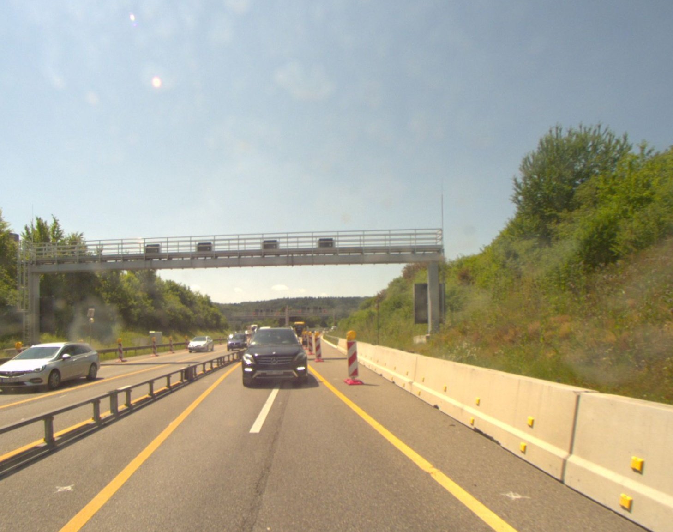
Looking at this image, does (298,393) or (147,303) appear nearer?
(298,393)

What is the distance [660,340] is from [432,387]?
5.53 meters

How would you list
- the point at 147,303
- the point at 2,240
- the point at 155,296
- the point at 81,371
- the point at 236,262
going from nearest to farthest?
the point at 81,371 < the point at 236,262 < the point at 2,240 < the point at 147,303 < the point at 155,296

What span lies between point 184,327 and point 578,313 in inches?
2560

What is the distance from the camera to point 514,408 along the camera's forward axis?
543cm

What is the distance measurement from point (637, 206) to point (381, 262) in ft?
37.5

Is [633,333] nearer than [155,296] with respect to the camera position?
Yes

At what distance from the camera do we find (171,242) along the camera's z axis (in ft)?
86.1

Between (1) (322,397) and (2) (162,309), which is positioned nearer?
(1) (322,397)

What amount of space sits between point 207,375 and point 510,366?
1039cm

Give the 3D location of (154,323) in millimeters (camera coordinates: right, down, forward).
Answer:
(-26591, 7871, 56379)

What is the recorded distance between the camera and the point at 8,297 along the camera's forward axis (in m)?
25.6

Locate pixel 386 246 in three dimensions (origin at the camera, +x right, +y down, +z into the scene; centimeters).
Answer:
(266, -106, 2732)

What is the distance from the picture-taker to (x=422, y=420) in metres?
7.88

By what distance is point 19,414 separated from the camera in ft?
26.9

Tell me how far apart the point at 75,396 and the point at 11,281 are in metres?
24.0

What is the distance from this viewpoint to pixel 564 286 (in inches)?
681

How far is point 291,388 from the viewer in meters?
12.0

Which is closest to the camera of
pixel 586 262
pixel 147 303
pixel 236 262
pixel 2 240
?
pixel 586 262

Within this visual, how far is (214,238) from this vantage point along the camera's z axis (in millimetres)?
25621

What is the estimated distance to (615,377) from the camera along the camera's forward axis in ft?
33.9

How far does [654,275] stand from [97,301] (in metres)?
41.5

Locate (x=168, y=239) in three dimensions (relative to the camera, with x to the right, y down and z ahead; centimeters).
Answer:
(-1067, -175, 2532)
